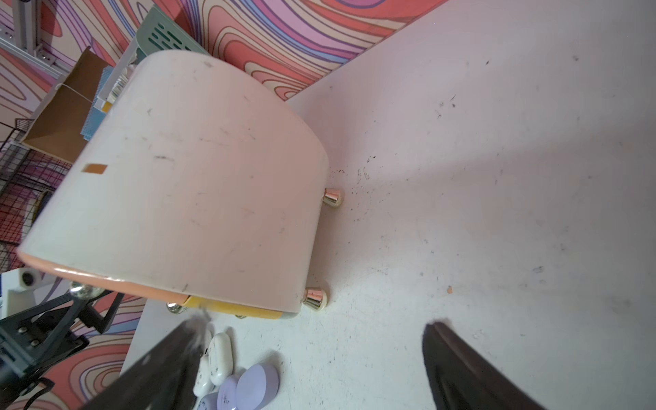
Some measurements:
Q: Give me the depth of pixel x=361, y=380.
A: About 9.0 inches.
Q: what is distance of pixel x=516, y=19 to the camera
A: About 10.3 inches.
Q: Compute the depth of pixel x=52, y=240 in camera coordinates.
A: About 5.2 inches.
